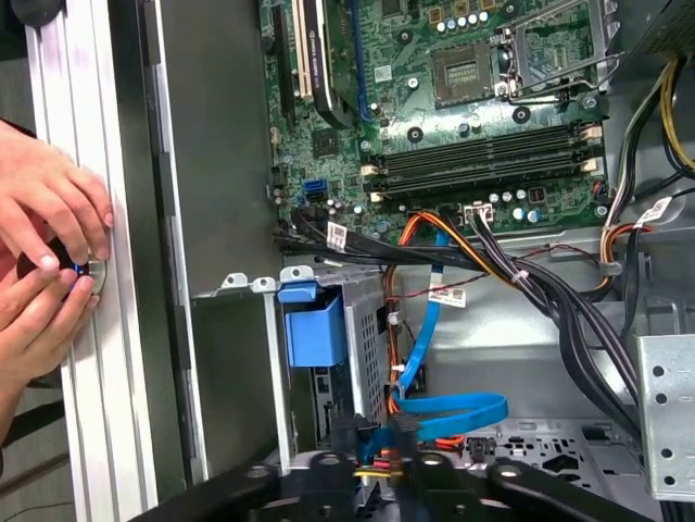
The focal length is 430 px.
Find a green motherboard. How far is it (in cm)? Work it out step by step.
Pixel: (430, 89)
Opposite edges: (270, 121), (601, 121)
Size in pixels = 601 - 270 = 331 px
True size ≈ 24.7 cm
Depth = focal length · true size / size in pixels = 430 · 24.7 / 331 = 32.1 cm
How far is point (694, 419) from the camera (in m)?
0.154
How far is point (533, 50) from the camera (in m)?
0.297
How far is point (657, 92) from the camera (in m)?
0.268
